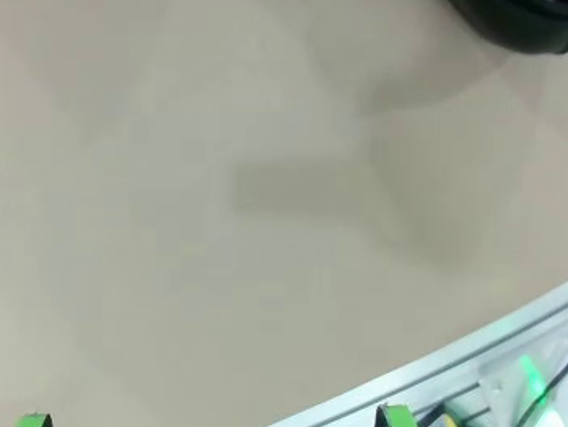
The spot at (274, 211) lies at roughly 0.33 m from the camera.
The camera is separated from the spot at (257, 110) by 0.32 m.
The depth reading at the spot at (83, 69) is 0.32 m.
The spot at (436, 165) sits 0.32 m from the camera.
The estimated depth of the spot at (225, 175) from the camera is 0.33 m.
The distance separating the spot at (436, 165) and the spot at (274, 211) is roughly 0.10 m.
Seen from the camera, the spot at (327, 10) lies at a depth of 0.30 m.
